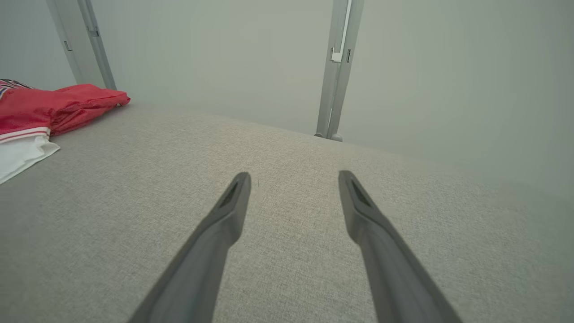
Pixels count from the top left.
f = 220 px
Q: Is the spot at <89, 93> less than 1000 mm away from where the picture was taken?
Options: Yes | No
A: Yes
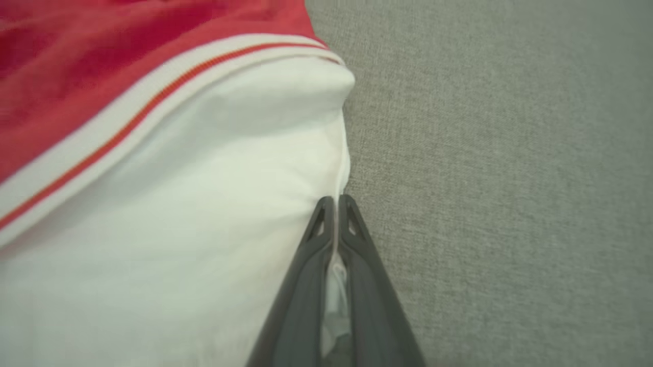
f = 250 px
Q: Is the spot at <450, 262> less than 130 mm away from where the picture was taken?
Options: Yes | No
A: Yes
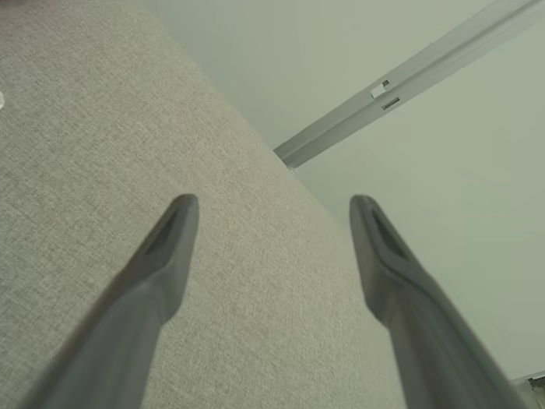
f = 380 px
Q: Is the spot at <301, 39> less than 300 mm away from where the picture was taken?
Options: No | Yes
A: No
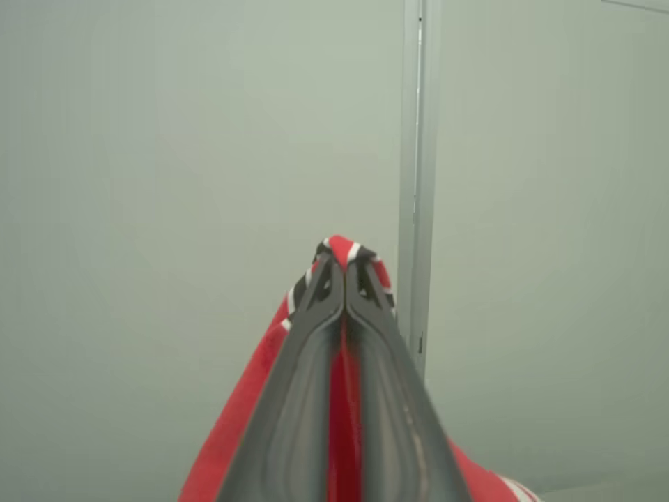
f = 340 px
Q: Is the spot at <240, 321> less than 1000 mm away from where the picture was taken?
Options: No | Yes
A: Yes
